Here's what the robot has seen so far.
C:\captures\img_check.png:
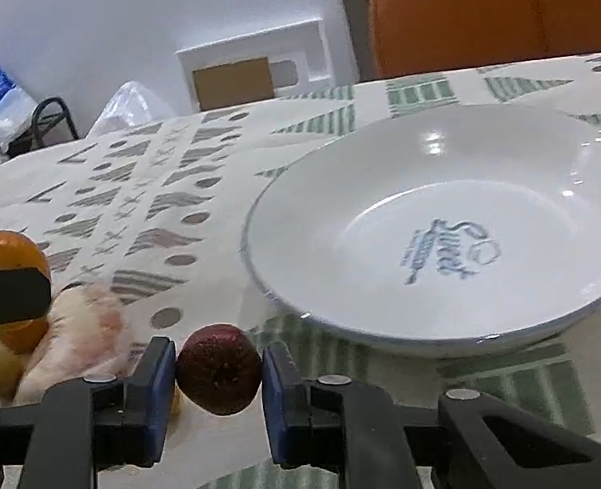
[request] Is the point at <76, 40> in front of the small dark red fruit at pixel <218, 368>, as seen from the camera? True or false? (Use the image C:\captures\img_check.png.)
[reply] False.
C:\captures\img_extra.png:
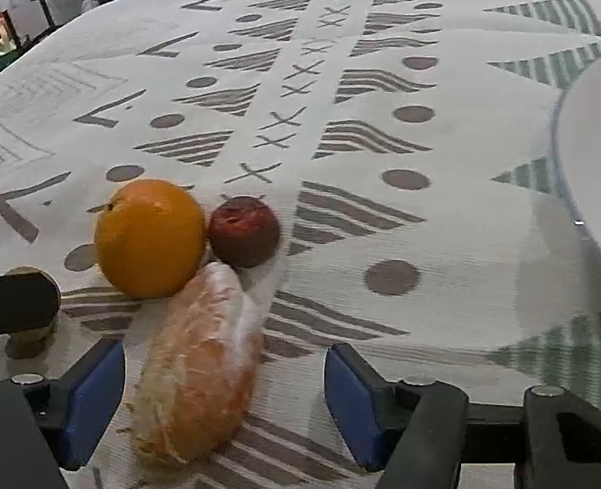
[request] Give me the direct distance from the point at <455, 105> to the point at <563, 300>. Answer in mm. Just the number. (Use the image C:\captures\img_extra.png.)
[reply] 118
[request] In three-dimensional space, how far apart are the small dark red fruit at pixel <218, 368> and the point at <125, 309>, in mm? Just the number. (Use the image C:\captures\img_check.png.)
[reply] 218
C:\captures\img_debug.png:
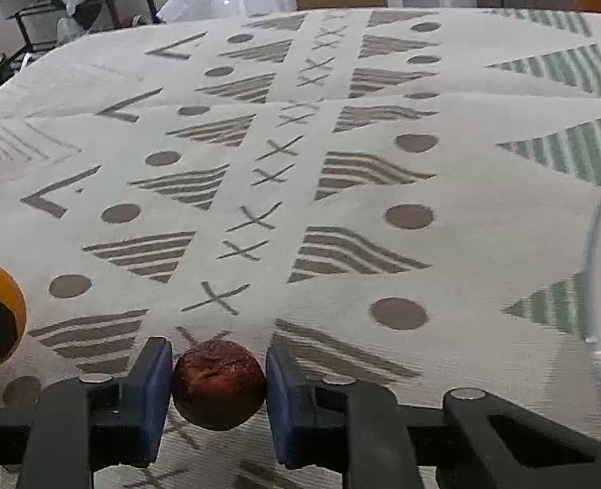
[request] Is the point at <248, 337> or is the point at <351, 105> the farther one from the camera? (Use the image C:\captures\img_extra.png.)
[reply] point at <351, 105>
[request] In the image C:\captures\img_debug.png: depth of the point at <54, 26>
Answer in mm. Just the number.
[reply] 1730
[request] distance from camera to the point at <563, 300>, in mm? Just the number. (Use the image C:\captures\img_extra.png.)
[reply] 177
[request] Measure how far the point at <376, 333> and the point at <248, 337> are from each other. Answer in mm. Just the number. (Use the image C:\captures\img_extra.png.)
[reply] 40
